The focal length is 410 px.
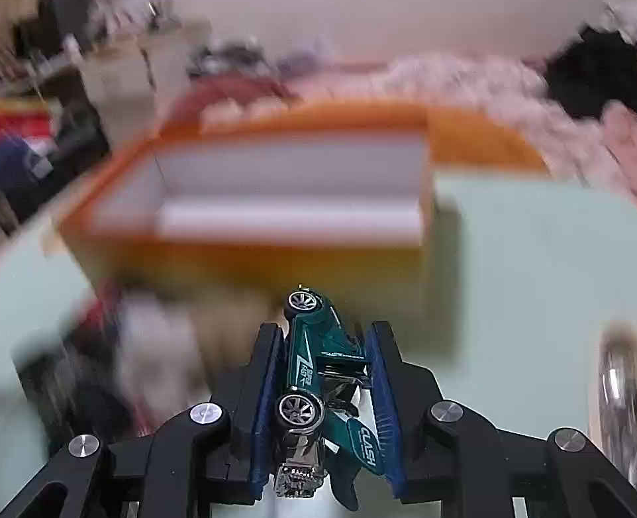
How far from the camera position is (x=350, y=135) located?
0.27m

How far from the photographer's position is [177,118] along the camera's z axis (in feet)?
3.38

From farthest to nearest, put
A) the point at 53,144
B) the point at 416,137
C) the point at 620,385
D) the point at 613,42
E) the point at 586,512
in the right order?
the point at 53,144 > the point at 613,42 > the point at 416,137 > the point at 620,385 > the point at 586,512

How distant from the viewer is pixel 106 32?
1.48 m

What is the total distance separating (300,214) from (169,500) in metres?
0.26

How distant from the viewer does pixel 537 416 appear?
6.21 inches

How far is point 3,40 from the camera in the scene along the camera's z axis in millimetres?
1446

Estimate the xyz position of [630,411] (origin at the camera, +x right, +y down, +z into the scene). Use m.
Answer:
(0.147, 0.076, 0.142)

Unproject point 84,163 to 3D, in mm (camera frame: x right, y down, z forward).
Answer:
(-1026, -401, 1542)

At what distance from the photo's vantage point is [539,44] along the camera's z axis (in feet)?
3.69

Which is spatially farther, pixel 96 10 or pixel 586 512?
pixel 96 10

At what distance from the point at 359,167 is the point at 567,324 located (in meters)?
0.17

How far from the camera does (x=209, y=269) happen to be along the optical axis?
0.21m

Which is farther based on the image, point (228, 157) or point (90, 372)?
point (228, 157)

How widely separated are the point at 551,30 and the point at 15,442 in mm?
1607

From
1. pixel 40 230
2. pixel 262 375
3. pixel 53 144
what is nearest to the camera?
pixel 262 375

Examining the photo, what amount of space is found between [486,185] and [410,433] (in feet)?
0.86

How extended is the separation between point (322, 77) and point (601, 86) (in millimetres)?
954

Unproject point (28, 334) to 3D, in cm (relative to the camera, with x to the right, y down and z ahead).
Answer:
(-22.8, 6.4, 26.0)

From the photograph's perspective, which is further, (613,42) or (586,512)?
(613,42)

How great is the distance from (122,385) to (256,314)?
77 millimetres

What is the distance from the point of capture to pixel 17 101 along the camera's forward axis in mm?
1336

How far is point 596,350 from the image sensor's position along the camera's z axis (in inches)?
6.76
